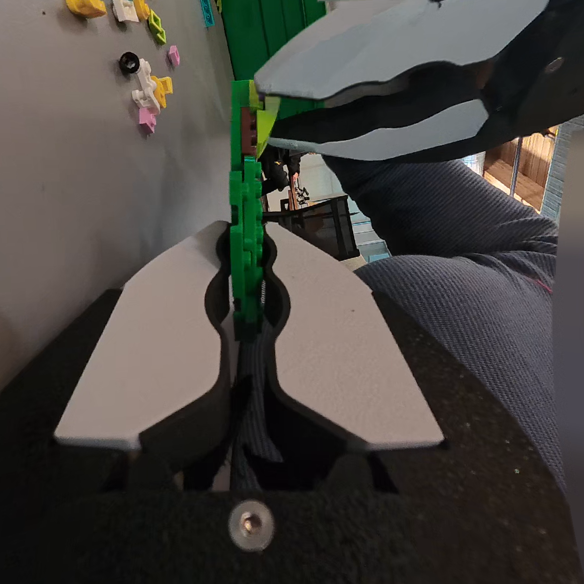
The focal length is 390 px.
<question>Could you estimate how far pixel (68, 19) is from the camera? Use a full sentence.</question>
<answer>Pixel (68, 19) is at a depth of 4.2 inches.</answer>
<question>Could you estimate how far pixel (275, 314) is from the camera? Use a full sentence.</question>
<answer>Pixel (275, 314) is at a depth of 4.1 inches.</answer>
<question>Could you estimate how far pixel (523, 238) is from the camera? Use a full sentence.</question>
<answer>Pixel (523, 238) is at a depth of 15.6 inches.</answer>
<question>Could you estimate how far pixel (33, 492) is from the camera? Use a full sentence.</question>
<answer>Pixel (33, 492) is at a depth of 2.2 inches.</answer>
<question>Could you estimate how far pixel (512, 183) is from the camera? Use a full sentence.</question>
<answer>Pixel (512, 183) is at a depth of 177.5 inches.</answer>
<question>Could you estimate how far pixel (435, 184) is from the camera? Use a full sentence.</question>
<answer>Pixel (435, 184) is at a depth of 15.9 inches.</answer>
